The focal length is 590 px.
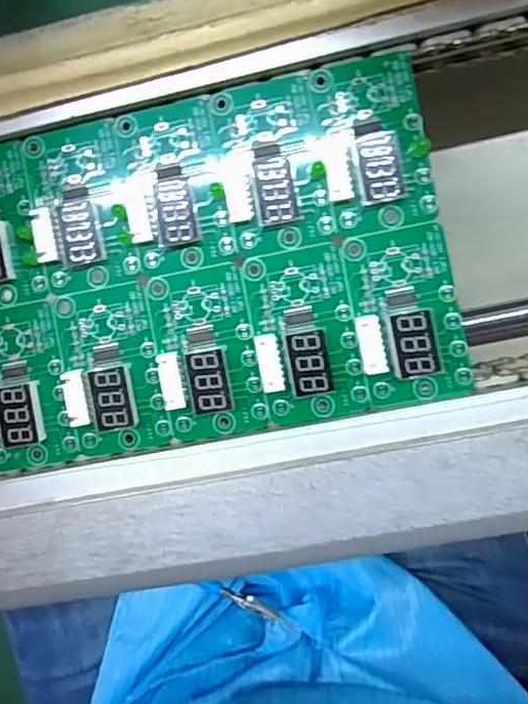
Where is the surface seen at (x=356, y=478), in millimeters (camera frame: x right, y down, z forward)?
(31, 42, 213)

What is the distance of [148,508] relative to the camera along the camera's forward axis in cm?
21.3

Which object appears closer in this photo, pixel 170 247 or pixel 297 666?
pixel 170 247

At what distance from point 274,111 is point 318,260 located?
0.057m

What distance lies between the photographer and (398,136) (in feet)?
0.694

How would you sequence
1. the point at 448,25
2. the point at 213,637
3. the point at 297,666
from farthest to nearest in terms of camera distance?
1. the point at 213,637
2. the point at 297,666
3. the point at 448,25

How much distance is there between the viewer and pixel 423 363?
0.214 meters

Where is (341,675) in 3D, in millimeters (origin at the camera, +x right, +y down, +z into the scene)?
(38, 164, 325)

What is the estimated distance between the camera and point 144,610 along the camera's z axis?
38.0cm

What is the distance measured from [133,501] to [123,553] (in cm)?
2.0

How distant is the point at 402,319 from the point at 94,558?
13.9 cm

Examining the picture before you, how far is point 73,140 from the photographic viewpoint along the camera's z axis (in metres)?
0.210

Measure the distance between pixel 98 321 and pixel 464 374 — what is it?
0.135 meters

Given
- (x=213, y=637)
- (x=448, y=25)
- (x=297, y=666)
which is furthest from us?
(x=213, y=637)

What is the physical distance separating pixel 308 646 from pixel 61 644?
0.534 ft

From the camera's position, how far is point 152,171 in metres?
0.211

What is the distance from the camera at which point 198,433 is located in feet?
0.731

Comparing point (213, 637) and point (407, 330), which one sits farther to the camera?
point (213, 637)

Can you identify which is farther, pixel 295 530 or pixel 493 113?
pixel 493 113

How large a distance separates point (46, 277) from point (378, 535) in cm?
15.1

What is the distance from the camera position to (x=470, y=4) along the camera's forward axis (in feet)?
0.666

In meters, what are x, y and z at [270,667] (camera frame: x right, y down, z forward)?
(0.001, 0.165, 0.329)

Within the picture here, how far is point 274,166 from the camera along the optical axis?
0.697 ft
